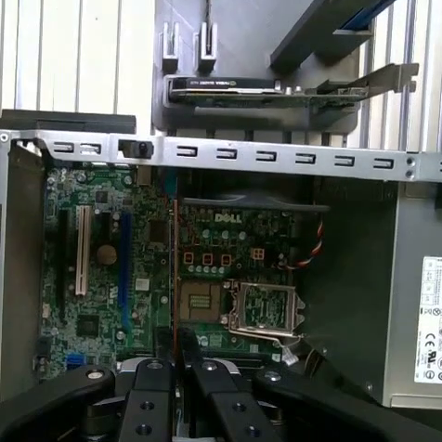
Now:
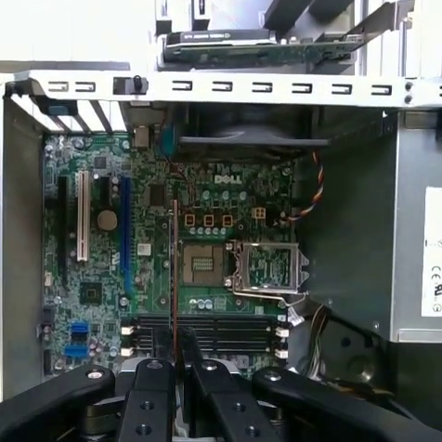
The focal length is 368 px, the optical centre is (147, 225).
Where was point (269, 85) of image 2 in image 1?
[273, 155]
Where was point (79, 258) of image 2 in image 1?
[77, 292]
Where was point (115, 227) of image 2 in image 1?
[114, 262]
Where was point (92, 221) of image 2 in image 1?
[91, 255]
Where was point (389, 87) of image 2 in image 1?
[391, 161]
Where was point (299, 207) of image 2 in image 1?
[297, 250]
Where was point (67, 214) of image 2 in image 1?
[67, 248]
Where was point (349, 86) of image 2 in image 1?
[352, 159]
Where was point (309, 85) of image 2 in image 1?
[313, 156]
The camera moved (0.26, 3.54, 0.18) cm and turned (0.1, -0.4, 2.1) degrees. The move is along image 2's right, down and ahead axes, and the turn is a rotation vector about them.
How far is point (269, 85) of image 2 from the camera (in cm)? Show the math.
Same point in image 1: (273, 155)
Lens distortion: small
Without the rotation = (273, 155) rotated by (-0.1, 0.4, -2.1) degrees = (273, 151)
Parallax in y = 151 - 85 = 66 px
Pixels from centre = 151 - 225 = -74 px
Depth = (focal length · move down - pixels from centre · move ahead) / parallax = (368 · 3.54 - (-74) · 0.18) / 66 = (1302.72 - (-13.32)) / 66 = 1316.04 / 66 = 19.9 cm
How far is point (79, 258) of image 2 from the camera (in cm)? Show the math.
Same point in image 1: (77, 292)
Lens distortion: small
Without the rotation = (77, 292) rotated by (-0.1, 0.4, -2.1) degrees = (82, 295)
Parallax in y = 295 - 258 = 37 px
Pixels from centre = 295 - 225 = 70 px
Depth = (focal length · move down - pixels from centre · move ahead) / parallax = (368 · 3.54 - 70 · 0.18) / 37 = (1302.72 - 12.6) / 37 = 1290.12 / 37 = 34.9 cm
